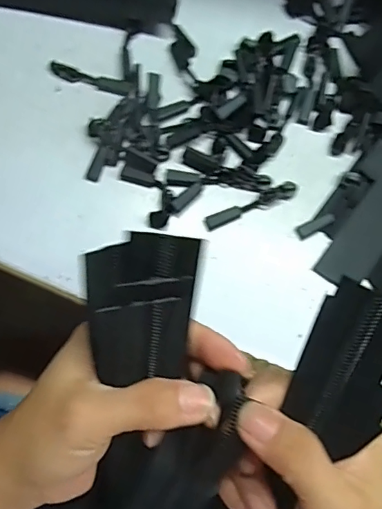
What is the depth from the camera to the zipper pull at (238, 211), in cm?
32.0
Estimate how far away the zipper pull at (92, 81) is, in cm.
33.8
